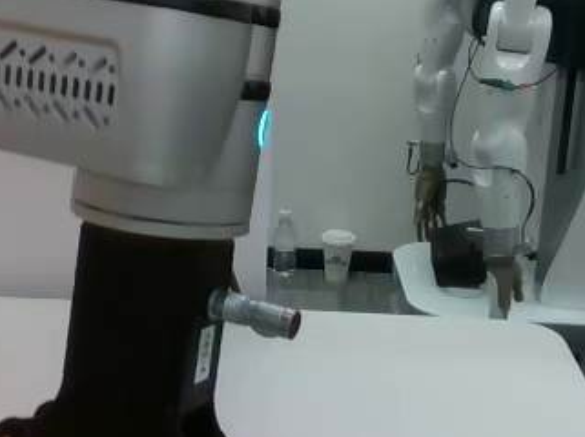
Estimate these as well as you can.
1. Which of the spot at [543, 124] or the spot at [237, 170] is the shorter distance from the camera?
spot at [237, 170]
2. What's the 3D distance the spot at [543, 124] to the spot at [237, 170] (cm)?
174
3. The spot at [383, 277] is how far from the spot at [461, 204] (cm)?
52
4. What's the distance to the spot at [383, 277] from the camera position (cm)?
289
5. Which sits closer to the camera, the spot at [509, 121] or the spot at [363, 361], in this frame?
spot at [363, 361]
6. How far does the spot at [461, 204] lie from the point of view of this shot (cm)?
242
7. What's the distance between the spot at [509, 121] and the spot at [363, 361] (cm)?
117
